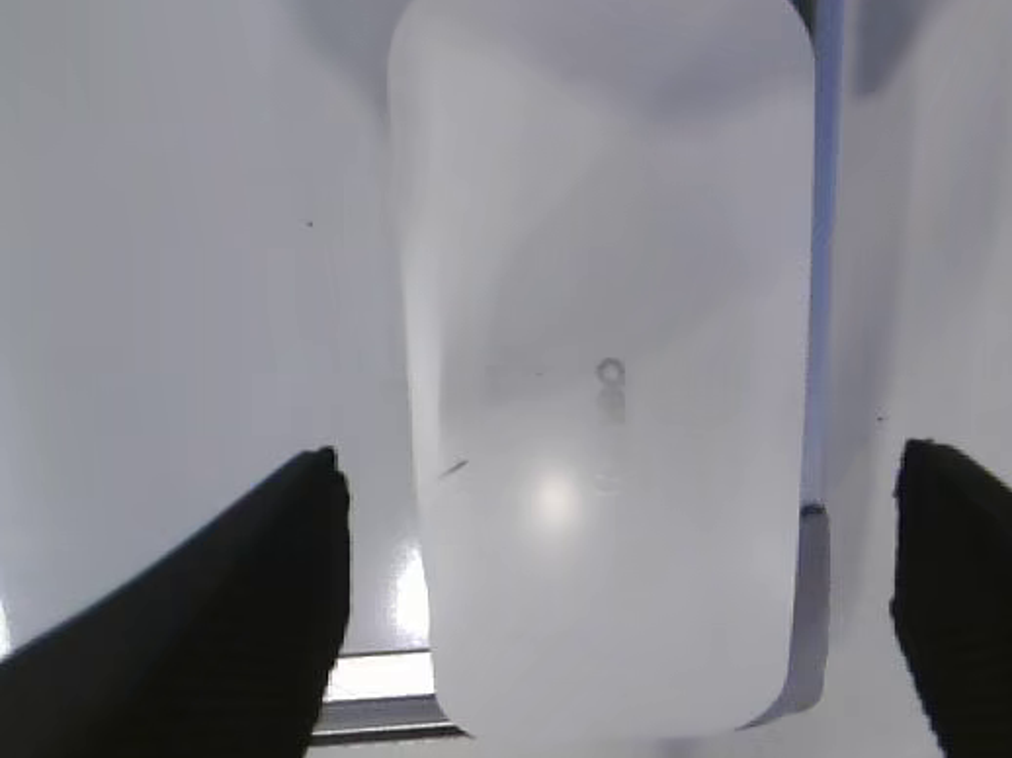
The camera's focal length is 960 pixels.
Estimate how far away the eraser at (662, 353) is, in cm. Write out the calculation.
True size: about 5.9 cm
Opposite edges: (409, 353), (805, 353)
Size in the image = 805 - 409 = 396 px
Distance = focal length * true size / size in the image = 960 * 5.9 / 396 = 14.3 cm
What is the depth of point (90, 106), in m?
0.158
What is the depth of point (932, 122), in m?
0.181
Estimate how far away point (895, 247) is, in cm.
18.8
